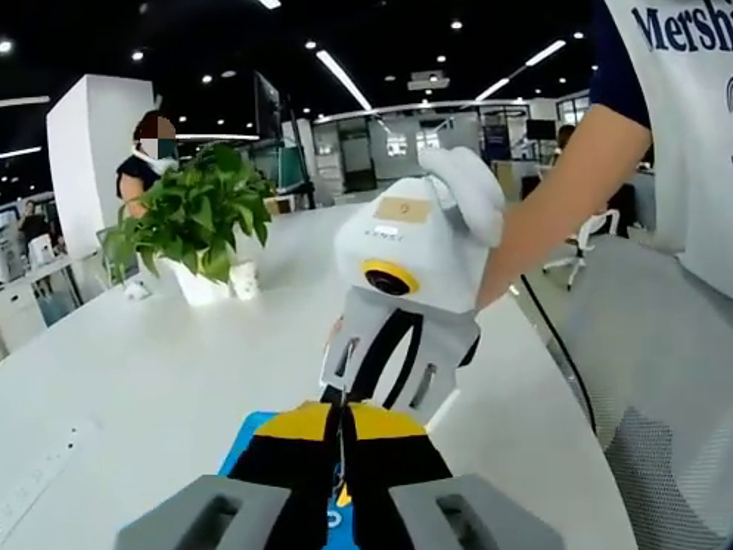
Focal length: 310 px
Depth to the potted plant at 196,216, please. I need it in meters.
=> 0.477 meters
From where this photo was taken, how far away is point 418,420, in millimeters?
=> 155 millimeters
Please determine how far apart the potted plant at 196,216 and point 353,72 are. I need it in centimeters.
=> 482.1 centimeters
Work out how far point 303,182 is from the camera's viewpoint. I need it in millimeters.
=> 1836 millimeters
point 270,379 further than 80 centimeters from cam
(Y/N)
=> N
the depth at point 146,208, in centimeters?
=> 49.4 centimeters
